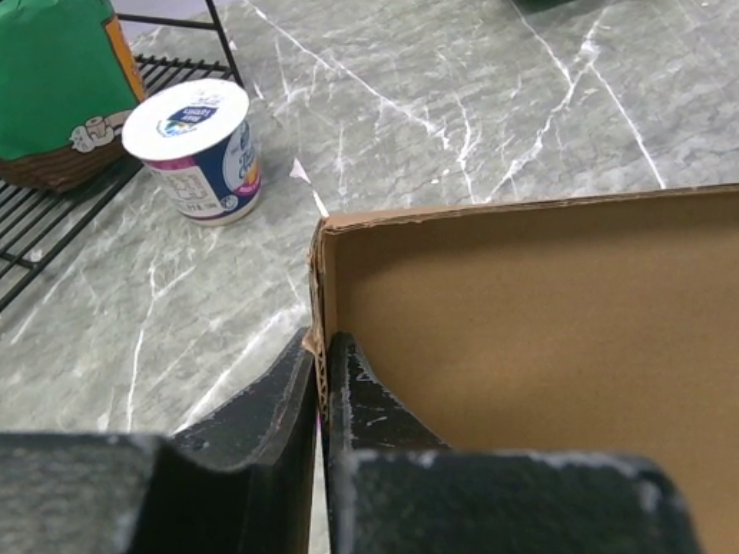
With respect to the yogurt cup, does the paper box seen at <636, 324> appear down or up in the frame? down
Quick check: is the yogurt cup more than 5 inches wide? True or false? False
To get to the yogurt cup, must the paper box seen at <636, 324> move right or left in the picture? left
The paper box seen at <636, 324> is the target. Does the yogurt cup need to go farther from the camera or closer to it to reach it? Answer with one word. closer
